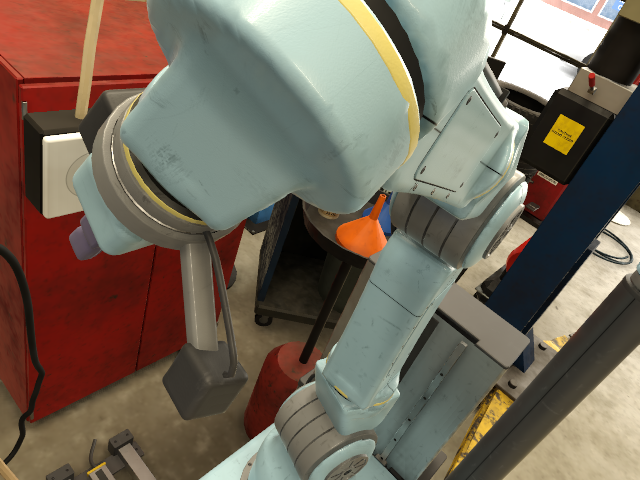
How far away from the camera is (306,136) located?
13.0 cm

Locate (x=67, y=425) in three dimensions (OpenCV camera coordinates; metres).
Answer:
(-0.855, 0.628, 1.710)

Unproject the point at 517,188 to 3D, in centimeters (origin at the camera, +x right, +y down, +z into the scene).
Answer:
(16.1, -4.2, 41.1)

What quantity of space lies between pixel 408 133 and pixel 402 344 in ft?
1.35

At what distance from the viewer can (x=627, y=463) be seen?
238.3 centimetres

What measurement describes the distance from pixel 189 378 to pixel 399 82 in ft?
0.47

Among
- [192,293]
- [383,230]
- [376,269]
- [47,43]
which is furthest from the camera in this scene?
[383,230]

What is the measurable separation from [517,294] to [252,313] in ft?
3.92

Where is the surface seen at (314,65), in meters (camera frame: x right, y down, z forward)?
(-0.001, -0.039, 0.112)

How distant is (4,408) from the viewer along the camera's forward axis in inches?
66.50

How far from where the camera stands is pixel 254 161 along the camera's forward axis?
0.15 metres

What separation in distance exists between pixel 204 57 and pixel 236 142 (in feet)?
0.09

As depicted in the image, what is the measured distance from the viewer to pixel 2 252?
13.37 inches

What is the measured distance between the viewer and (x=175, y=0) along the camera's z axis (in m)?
0.12

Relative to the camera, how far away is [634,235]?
468.3 cm

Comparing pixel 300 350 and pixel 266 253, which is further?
pixel 266 253

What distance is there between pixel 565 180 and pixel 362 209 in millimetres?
943

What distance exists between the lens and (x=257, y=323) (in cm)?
232.7

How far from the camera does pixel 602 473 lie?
2286mm

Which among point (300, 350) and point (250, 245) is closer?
point (300, 350)

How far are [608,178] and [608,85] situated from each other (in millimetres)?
327

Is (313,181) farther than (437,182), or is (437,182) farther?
(437,182)

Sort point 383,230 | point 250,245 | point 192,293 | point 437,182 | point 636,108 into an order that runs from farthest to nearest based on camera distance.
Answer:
point 250,245, point 636,108, point 383,230, point 437,182, point 192,293
